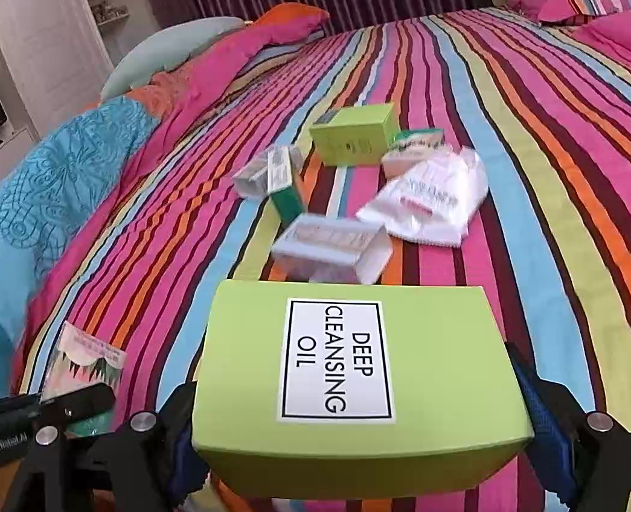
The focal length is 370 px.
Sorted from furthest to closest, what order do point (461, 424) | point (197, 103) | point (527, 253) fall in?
point (197, 103)
point (527, 253)
point (461, 424)

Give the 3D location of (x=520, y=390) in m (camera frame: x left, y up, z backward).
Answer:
(-0.053, -0.037, -0.083)

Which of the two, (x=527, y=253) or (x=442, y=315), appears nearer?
(x=442, y=315)

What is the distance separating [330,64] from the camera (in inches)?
35.42

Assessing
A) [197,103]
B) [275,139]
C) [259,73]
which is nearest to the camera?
[275,139]

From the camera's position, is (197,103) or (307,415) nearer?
(307,415)

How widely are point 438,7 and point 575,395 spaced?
289.9 cm

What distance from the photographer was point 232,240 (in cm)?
38.7

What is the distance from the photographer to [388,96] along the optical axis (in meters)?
0.548

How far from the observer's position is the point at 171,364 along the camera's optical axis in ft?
0.934

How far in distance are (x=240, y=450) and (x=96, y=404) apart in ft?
0.572

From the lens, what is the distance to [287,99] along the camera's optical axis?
722 mm

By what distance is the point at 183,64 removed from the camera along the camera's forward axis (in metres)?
0.846

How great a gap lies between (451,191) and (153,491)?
0.267 meters

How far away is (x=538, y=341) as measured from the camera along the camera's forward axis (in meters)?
0.184

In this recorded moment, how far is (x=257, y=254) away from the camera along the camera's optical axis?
35.2 cm

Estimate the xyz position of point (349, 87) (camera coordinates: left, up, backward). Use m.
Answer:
(-0.058, 0.323, -0.654)

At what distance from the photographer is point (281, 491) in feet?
0.306

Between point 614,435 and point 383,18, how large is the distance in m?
2.969

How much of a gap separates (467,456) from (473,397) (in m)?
0.015

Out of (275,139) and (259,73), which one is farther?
(259,73)

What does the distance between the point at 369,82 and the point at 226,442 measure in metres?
0.686

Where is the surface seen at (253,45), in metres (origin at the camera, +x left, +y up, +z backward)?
(0.201, 0.606, -0.945)
